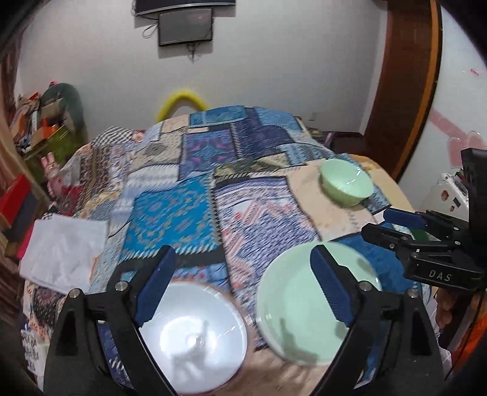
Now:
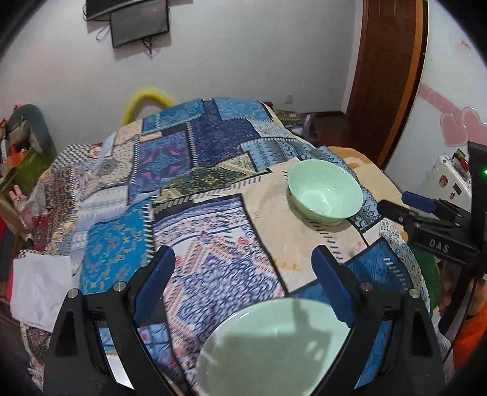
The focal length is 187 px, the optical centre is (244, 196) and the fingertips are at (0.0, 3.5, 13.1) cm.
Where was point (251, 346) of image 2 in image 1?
[298, 278]
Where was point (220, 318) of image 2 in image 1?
[274, 256]
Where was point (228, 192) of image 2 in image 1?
[276, 174]
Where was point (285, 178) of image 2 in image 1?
[317, 170]
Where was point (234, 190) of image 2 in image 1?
[281, 173]
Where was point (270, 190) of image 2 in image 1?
[307, 176]
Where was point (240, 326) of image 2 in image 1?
[288, 264]
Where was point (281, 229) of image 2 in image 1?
[316, 202]
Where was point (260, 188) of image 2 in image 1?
[299, 174]
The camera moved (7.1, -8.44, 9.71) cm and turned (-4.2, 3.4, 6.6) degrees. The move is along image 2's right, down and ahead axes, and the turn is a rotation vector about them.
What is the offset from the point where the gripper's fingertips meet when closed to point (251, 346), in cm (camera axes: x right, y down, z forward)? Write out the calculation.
Match in image 1: (298, 278)
Lens distortion: too large to triangulate
Depth ≈ 17.0 cm
Right of the camera ≈ 0.9 cm
Down from the camera ≈ 17.8 cm
Offset = (right, down, depth) - fingertips = (0.9, 17.8, 17.0) - (0.0, 3.5, 13.1) = (0.9, 14.3, 3.9) cm
Would the fingertips close on that exact spot? no
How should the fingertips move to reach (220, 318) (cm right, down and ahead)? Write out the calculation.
Match in image 1: (274, 256)
Lens distortion: too large to triangulate
Depth ≈ 19.9 cm
Right of the camera ≈ -3.0 cm
Down from the camera ≈ 15.3 cm
Offset = (right, down, depth) - fingertips = (-3.0, 15.3, 19.9) - (0.0, 3.5, 13.1) = (-3.0, 11.8, 6.8) cm
Would the fingertips close on that exact spot? no
